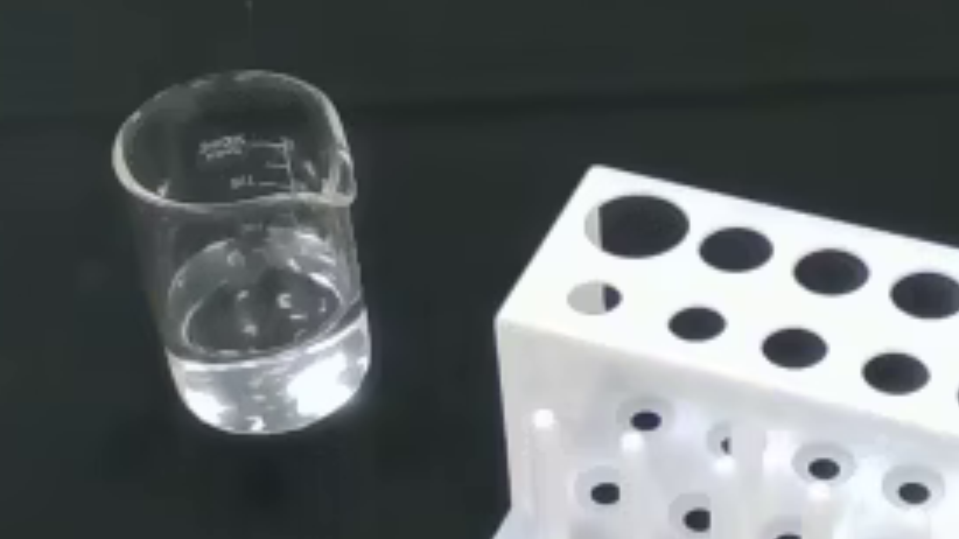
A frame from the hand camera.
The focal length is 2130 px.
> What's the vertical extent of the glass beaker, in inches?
4 inches
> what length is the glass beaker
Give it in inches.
4 inches
